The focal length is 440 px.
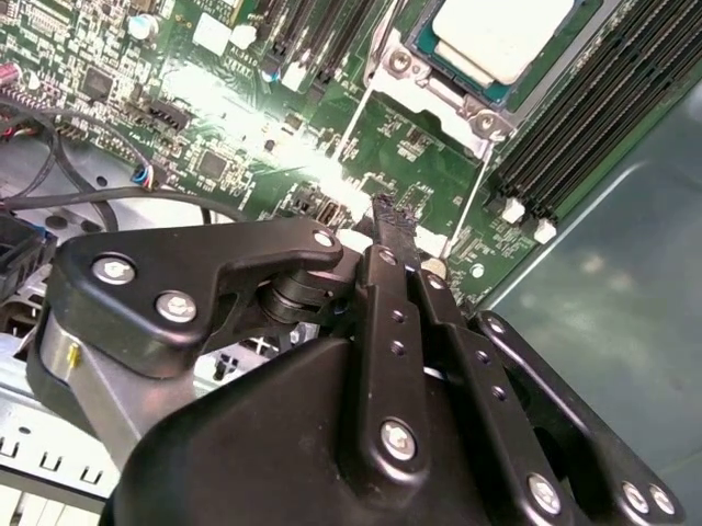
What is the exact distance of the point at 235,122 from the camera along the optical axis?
7.81 inches

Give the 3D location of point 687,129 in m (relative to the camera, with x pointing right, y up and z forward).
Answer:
(0.142, 0.055, 0.181)

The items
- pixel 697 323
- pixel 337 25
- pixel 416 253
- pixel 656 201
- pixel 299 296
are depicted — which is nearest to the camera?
pixel 299 296

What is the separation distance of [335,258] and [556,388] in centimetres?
6.3

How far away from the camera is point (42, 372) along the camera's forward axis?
76 mm

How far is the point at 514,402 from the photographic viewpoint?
8.4 cm

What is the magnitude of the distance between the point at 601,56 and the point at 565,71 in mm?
15

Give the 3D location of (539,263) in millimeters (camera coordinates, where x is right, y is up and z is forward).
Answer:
(98, -1, 224)

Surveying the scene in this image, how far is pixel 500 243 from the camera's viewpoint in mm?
229

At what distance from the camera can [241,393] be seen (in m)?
0.065

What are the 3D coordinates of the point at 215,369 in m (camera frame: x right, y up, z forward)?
(-0.052, -0.042, 0.169)

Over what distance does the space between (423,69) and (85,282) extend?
0.159 metres

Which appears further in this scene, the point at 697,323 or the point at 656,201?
the point at 697,323

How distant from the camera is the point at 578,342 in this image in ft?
0.825

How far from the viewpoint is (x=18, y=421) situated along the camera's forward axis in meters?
0.186

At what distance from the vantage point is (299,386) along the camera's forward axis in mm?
72

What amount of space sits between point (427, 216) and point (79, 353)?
0.178m

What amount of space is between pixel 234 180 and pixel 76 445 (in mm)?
141

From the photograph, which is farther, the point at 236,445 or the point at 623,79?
the point at 623,79

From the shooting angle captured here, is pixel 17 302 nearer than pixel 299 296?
No

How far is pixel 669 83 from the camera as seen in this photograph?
0.183 metres

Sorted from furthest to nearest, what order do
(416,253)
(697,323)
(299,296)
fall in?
1. (697,323)
2. (416,253)
3. (299,296)

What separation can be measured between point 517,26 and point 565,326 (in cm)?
15.9
